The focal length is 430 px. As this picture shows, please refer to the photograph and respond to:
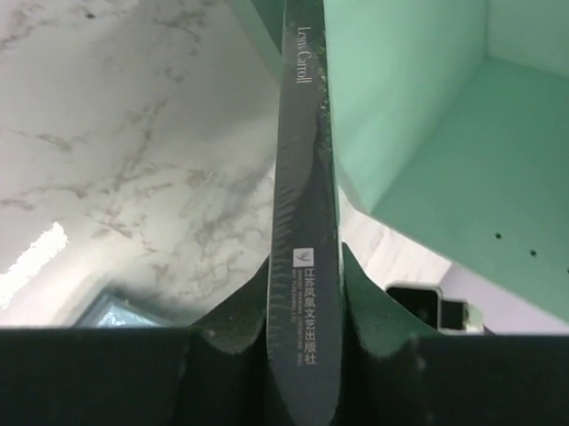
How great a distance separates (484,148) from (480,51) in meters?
0.114

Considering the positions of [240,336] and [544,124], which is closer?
[240,336]

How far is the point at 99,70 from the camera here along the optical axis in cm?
20.3

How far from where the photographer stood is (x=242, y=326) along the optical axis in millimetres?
82

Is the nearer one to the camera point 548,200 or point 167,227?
point 167,227

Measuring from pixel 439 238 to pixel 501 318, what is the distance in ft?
2.098

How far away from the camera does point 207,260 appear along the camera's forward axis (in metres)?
0.324

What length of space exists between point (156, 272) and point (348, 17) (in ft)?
0.692

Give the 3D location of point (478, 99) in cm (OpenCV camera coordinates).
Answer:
(20.7, -12.1, 44.1)

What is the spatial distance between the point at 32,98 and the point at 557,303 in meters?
0.384

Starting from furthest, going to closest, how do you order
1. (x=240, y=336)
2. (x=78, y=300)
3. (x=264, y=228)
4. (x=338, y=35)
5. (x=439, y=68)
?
(x=439, y=68)
(x=264, y=228)
(x=338, y=35)
(x=78, y=300)
(x=240, y=336)

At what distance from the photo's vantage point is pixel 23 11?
0.565ft

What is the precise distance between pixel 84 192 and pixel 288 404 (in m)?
0.189

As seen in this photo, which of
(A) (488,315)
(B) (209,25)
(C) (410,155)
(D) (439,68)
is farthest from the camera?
(A) (488,315)

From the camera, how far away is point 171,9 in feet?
0.703

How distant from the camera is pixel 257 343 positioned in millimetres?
75

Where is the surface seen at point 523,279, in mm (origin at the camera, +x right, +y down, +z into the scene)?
(205, 57, 355)

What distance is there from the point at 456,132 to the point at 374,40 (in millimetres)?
177

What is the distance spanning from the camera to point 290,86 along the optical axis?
12.8 centimetres

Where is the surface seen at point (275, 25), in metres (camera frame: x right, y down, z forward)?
(-0.005, -0.104, 0.236)

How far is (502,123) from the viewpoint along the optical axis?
420mm

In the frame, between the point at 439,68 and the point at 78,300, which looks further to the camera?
the point at 439,68

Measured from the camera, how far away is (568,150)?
38.4 centimetres
